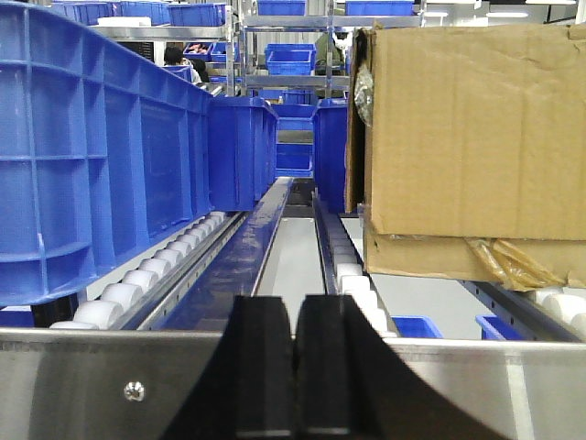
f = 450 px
| depth at the blue bin at (83, 175) | 11.3 inches |
| depth at the cardboard box at (467, 148) | 13.3 inches |
| depth at the spot at (196, 404) | 2.9 inches |
